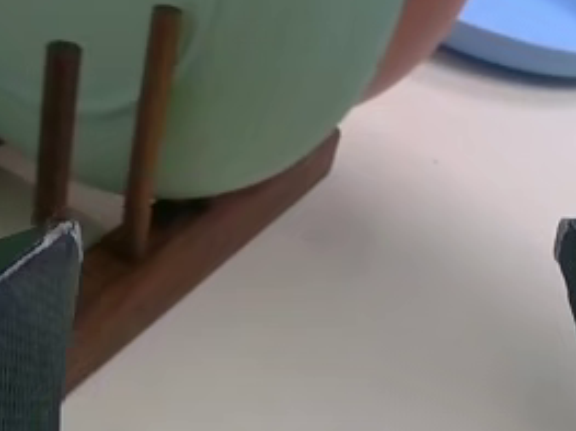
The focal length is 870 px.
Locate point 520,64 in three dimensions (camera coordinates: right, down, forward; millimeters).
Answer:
(126, -83, 474)

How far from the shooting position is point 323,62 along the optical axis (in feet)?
0.727

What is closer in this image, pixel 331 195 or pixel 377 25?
pixel 377 25

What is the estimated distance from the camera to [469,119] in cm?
42.0

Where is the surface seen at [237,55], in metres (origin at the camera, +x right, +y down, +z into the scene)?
(-0.013, -0.041, 0.220)

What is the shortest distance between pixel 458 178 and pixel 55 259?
0.293 metres

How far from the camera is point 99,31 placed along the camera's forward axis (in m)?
0.230

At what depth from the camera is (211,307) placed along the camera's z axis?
0.874 feet

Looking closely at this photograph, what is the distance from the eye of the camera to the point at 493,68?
1.583 ft

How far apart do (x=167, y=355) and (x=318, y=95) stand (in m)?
0.085

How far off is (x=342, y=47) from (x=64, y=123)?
0.074 metres

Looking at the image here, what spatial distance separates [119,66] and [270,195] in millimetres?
86

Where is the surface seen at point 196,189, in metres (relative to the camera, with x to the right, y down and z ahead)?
(-0.027, -0.008, 0.256)

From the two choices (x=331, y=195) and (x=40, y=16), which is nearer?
(x=40, y=16)

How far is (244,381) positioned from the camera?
24.4cm

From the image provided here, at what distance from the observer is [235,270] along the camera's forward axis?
0.284 metres

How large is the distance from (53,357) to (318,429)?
0.508 ft

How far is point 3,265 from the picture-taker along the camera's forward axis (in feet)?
0.263

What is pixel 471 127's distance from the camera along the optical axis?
41.3cm

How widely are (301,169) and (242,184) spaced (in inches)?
2.41
